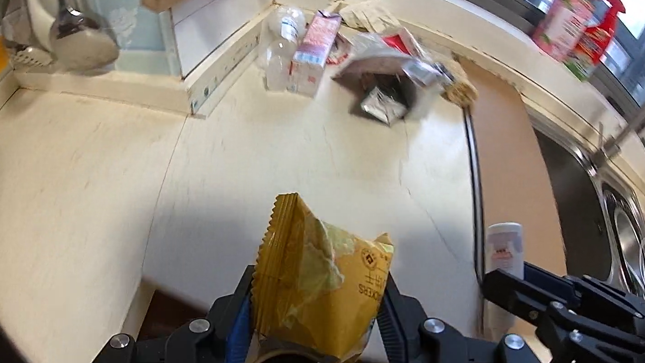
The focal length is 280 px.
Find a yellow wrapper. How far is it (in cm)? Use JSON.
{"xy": [319, 281], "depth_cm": 9.6}
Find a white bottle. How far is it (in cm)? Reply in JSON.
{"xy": [496, 324], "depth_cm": 23.6}
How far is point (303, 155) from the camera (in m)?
0.324
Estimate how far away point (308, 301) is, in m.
0.095
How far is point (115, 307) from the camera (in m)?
0.204
